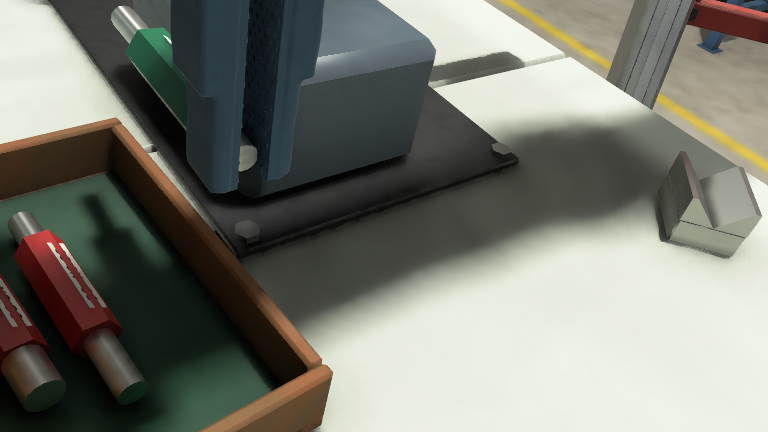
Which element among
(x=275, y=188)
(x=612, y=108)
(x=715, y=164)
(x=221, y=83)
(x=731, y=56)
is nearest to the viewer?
(x=221, y=83)

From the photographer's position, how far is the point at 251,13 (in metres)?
0.24

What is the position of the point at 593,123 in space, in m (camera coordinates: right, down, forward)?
(0.185, -0.082, 0.597)

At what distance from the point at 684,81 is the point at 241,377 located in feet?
9.46

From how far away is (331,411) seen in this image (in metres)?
0.33

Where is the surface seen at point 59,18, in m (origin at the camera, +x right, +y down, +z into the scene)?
(-0.270, -0.164, 0.561)

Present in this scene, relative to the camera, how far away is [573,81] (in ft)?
2.14

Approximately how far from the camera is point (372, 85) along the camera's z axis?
1.357ft

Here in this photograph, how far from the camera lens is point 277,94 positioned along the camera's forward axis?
24.2 cm

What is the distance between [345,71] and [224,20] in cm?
19.0

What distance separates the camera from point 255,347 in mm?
336

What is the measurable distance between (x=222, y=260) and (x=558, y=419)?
191mm

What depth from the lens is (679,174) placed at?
1.629 ft

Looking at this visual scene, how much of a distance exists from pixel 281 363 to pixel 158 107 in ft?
0.81

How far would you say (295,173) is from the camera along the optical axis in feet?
1.38

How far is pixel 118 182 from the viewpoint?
0.41m

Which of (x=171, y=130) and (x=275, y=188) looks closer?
(x=275, y=188)

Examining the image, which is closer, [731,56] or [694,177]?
[694,177]

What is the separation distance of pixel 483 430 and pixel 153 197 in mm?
218

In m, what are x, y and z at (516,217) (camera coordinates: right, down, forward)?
(0.093, 0.001, 0.474)

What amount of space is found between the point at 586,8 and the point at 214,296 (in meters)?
3.24

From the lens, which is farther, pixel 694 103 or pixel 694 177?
pixel 694 103

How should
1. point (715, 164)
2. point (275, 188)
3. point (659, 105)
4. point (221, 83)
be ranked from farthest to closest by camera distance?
point (659, 105)
point (715, 164)
point (275, 188)
point (221, 83)
